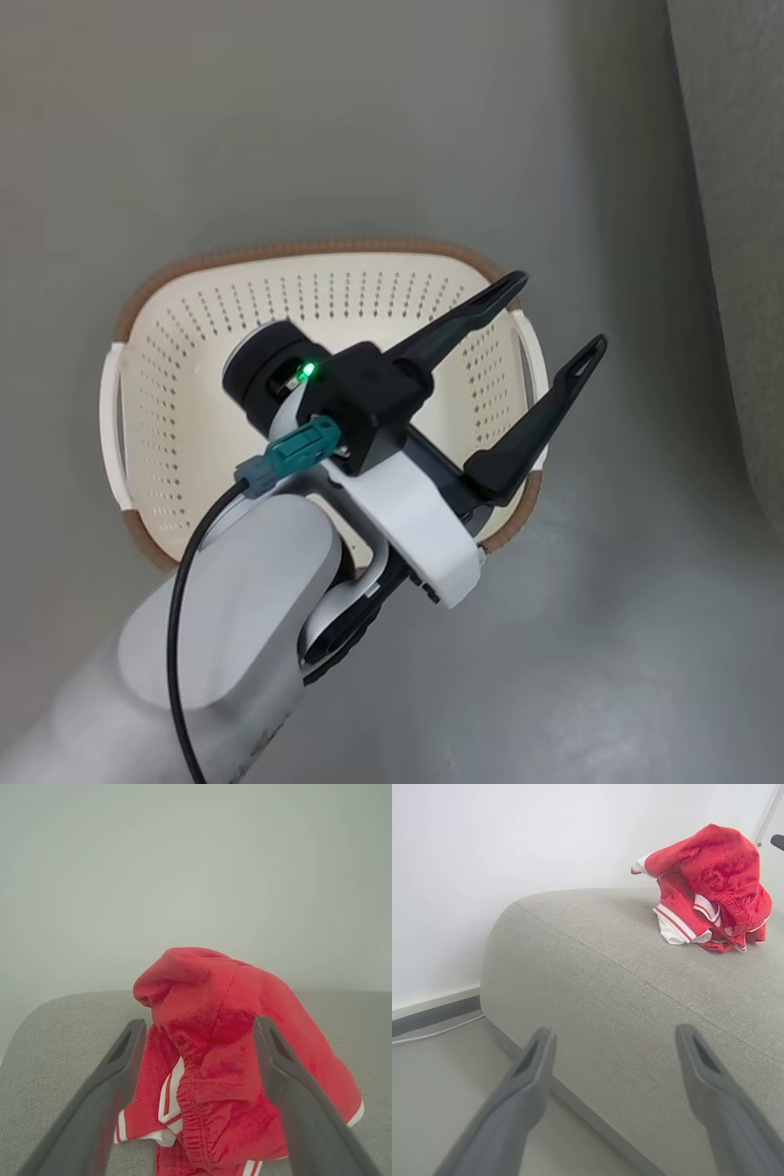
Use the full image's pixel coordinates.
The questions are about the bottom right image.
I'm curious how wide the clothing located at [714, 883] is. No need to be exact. 15 centimetres.
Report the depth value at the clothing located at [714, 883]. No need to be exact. 43 centimetres.
